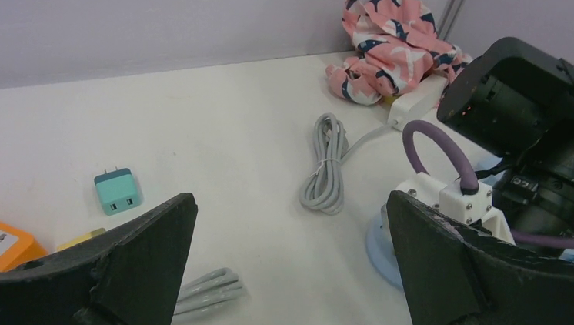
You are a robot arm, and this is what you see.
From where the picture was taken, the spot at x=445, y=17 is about 84.4 centimetres away.
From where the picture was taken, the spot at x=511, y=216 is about 22.6 centimetres away.
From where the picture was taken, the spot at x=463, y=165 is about 19.5 centimetres away.
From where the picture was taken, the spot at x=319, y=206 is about 40.9 centimetres away.
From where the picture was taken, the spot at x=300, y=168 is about 48.3 centimetres away.
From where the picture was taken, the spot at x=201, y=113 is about 54.5 centimetres away.
